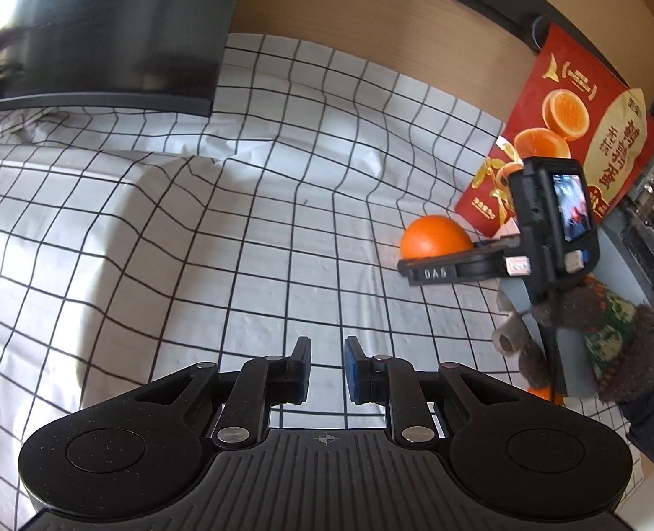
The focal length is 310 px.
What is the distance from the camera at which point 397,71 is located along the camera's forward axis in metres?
0.364

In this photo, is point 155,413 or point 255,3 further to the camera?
point 255,3

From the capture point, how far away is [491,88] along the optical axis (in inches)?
14.56

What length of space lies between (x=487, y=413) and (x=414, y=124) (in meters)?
0.442

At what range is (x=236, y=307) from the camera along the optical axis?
0.248 meters

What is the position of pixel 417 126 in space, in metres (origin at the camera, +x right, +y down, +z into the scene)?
(0.135, -0.208, 0.423)

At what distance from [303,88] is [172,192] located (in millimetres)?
206

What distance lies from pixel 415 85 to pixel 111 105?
38.5 centimetres

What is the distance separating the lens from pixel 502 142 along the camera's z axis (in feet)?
1.239

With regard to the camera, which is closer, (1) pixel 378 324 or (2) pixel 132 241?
(2) pixel 132 241

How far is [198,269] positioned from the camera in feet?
0.853

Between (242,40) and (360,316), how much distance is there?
0.366 m

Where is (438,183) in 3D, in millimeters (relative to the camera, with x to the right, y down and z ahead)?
(167, -123, 438)

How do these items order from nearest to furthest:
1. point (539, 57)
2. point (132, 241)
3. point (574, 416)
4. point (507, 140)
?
point (574, 416)
point (132, 241)
point (539, 57)
point (507, 140)

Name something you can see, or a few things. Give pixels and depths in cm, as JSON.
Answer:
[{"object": "checked cloth", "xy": [240, 201], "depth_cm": 33.6}]

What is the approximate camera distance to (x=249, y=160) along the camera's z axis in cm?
34.7

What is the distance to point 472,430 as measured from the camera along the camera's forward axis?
59 millimetres

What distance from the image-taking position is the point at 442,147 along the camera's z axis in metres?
0.444
